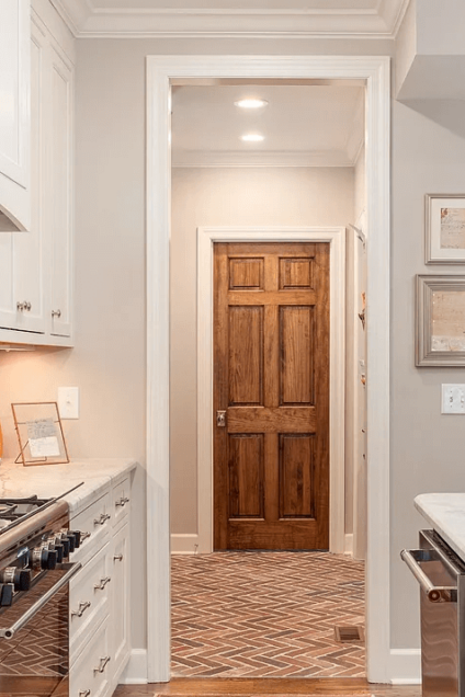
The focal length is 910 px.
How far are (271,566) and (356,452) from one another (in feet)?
3.14

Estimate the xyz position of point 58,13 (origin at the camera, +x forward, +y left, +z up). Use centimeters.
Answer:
(356, 66, 128)

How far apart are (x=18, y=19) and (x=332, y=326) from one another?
4218mm

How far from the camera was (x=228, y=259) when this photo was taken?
659 centimetres

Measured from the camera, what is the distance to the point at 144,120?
3839 mm

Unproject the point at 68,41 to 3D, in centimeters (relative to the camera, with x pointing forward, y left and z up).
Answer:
(375, 66, 124)

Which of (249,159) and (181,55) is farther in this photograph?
(249,159)

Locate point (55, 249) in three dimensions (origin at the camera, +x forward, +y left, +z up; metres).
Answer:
(3.55, 0.68, 0.38)

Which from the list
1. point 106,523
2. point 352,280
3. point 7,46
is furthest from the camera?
point 352,280

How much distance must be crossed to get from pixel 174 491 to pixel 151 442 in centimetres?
274

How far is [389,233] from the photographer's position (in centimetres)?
377

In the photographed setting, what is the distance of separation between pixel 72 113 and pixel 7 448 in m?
1.40

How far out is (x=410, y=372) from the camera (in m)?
3.75

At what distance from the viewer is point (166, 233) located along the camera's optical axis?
382 centimetres

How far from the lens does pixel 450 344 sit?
374cm

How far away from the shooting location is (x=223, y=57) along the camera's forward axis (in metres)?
3.84

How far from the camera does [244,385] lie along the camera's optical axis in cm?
661

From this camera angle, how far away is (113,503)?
3391mm

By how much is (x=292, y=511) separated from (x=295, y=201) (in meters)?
2.22

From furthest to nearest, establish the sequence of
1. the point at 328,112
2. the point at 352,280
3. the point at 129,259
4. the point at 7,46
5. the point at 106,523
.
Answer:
the point at 352,280 → the point at 328,112 → the point at 129,259 → the point at 106,523 → the point at 7,46

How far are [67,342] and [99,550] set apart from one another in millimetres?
959

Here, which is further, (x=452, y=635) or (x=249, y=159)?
(x=249, y=159)

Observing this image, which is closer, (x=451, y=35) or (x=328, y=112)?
(x=451, y=35)
